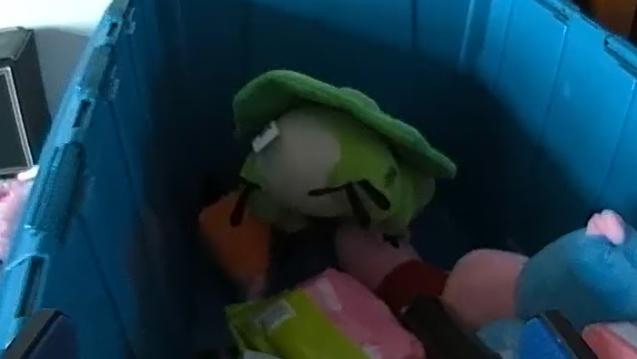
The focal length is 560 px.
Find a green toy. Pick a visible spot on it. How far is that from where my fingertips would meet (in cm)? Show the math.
Where the fingertips would meet: pixel (300, 299), depth ≈ 13.1 cm
Green toy: pixel (328, 153), depth ≈ 42.8 cm
Ahead = object depth - fingertip depth = 42.8 - 13.1 = 29.7 cm
Right of the fingertips ≈ 2.1 cm
Down from the fingertips ≈ -3.4 cm
Distance = √(ahead² + right² + down²) = √(29.7² + 2.1² + (-3.4)²) = 30.0 cm
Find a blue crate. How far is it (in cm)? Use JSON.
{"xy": [556, 120], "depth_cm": 46.0}
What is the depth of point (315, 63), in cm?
55.3
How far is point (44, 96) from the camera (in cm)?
73.1
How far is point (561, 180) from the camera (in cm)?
45.1
